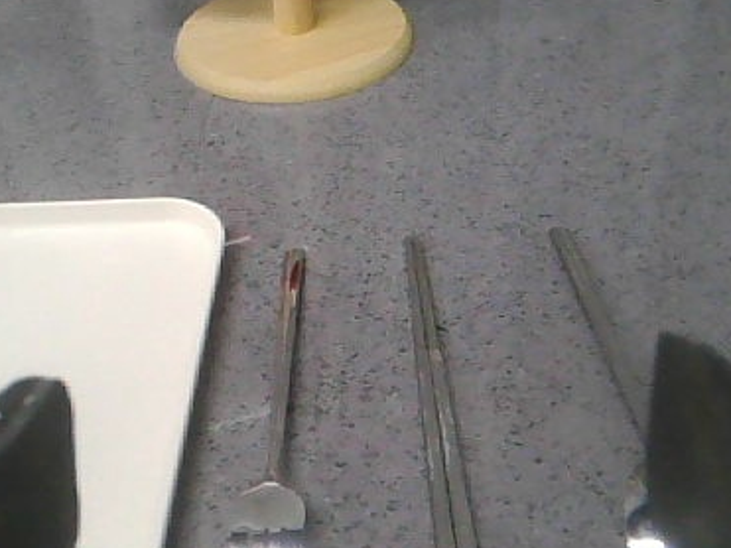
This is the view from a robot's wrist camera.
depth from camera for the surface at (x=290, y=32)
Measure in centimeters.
It's 58.9 cm away.
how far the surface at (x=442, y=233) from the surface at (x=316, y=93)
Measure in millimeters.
I get 142 mm.
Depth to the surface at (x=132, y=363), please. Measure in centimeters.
Maybe 39.7 cm.
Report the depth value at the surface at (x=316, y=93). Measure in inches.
Its depth is about 21.5 in.
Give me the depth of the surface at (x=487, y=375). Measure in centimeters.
Somewhere near 38.5 cm.
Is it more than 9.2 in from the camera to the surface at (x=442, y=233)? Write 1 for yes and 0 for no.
1
